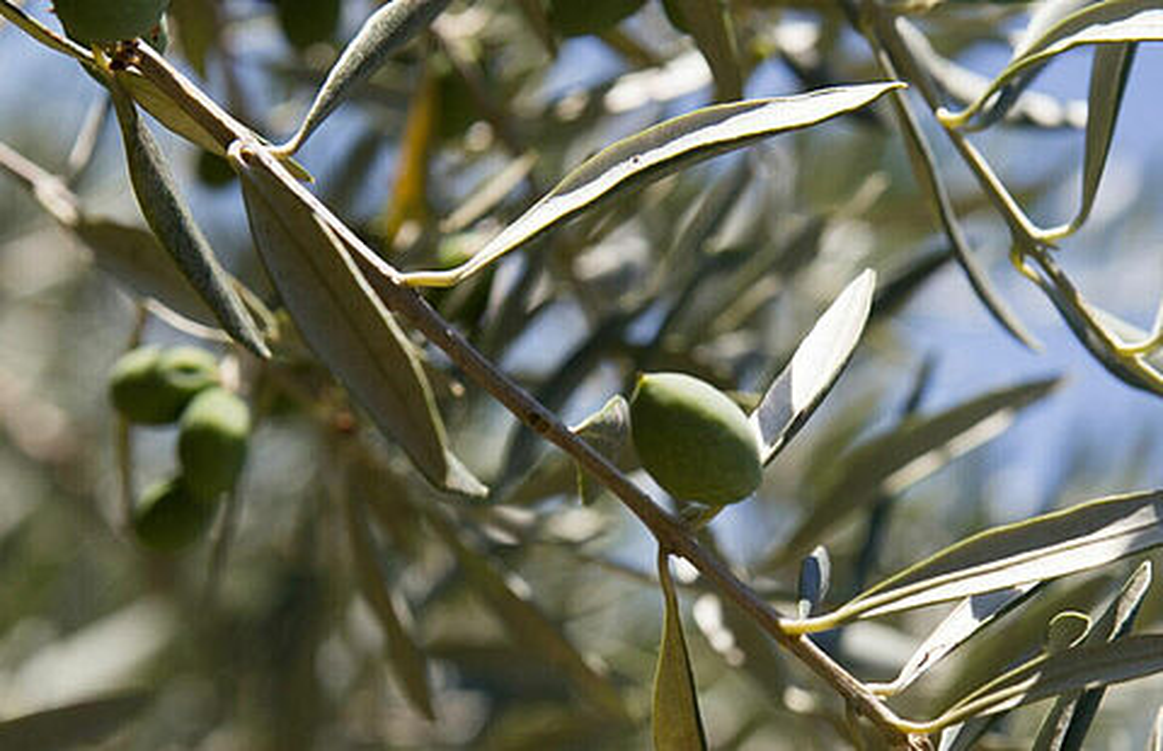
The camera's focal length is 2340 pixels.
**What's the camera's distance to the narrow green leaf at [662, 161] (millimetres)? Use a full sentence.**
The narrow green leaf at [662, 161] sits 264 millimetres from the camera.

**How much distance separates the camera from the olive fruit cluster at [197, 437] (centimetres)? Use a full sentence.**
From where the picture was taken, the olive fruit cluster at [197, 437] is about 34.8 centimetres away.

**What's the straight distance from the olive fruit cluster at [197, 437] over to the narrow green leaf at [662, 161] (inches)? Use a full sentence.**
The distance of the olive fruit cluster at [197, 437] from the narrow green leaf at [662, 161] is about 4.4 inches.

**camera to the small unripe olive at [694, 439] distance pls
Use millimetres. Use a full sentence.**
Relative to the camera, the small unripe olive at [694, 439] sits at a depth of 270 millimetres.

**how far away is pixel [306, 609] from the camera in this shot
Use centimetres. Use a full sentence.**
Pixel [306, 609] has a depth from the camera of 48.3 centimetres.

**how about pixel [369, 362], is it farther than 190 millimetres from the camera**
Yes

